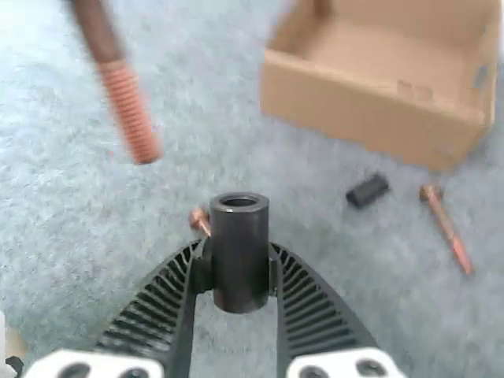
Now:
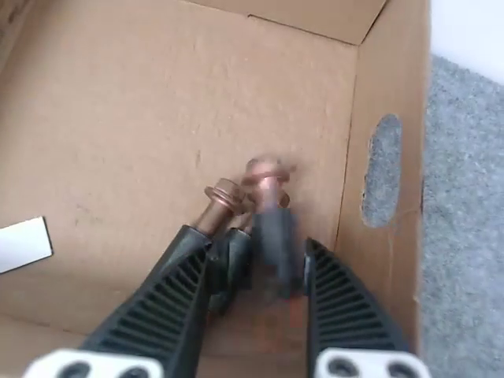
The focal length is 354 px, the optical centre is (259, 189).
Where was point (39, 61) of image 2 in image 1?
[321, 55]
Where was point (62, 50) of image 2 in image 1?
[330, 52]
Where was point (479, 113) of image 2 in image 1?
out of view
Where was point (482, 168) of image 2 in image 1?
out of view
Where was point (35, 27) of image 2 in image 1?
[318, 44]
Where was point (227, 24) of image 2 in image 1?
[399, 49]
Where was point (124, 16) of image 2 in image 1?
[354, 44]
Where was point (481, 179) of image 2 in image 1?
out of view
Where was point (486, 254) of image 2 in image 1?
out of view
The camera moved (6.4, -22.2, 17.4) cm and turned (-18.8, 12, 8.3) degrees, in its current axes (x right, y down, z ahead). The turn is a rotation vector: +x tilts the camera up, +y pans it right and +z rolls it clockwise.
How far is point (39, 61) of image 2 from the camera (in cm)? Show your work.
Match in image 1: (321, 55)
Lens distortion: small
Corrected for the turn = (321, 55) rotated by (18.8, -12, -8.3) degrees = (217, -105)
Shift in x = 217 - 39 = 178 px
Pixels from centre = 217 - 259 = -42 px
Depth = (focal length × move right - pixels from centre × move ahead) / shift = (354 × 6.4 - (-42) × 17.4) / 178 = (2265.6 - (-730.8)) / 178 = 2996.4 / 178 = 16.8 cm
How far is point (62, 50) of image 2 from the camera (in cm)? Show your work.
Match in image 1: (330, 52)
Lens distortion: small
Corrected for the turn = (330, 52) rotated by (18.8, -12, -8.3) degrees = (227, -109)
Shift in x = 227 - 62 = 165 px
Pixels from centre = 227 - 259 = -32 px
Depth = (focal length × move right - pixels from centre × move ahead) / shift = (354 × 6.4 - (-32) × 17.4) / 165 = (2265.6 - (-556.8)) / 165 = 2822.4 / 165 = 17.1 cm
